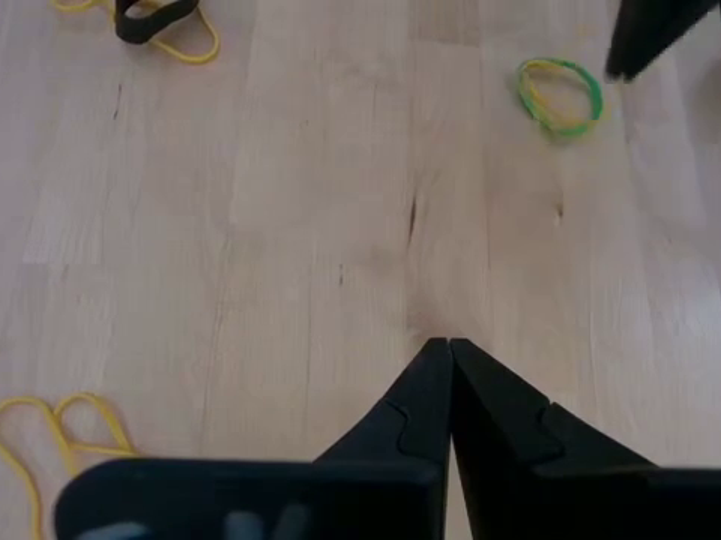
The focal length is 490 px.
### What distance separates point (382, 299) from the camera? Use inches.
9.9 inches.

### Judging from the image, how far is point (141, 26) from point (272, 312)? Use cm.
17.5 centimetres.

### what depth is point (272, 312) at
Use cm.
24.4 centimetres.

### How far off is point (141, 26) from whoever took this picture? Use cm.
27.3 centimetres.

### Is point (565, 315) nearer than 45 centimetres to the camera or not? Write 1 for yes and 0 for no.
1

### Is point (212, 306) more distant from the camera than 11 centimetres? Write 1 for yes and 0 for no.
1

